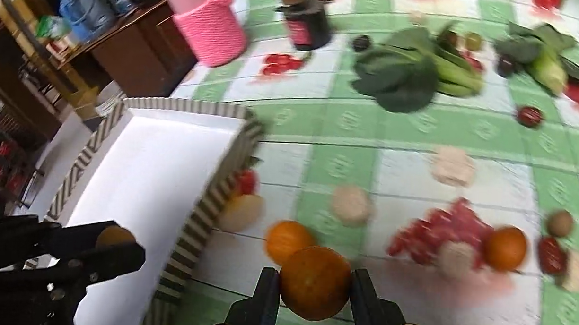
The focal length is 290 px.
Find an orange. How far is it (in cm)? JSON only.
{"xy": [314, 285], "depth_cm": 11.2}
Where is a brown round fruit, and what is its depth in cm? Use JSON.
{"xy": [506, 246], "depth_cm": 14.7}
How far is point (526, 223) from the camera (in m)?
0.174
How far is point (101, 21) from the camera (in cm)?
91.6
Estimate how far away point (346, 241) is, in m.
0.205
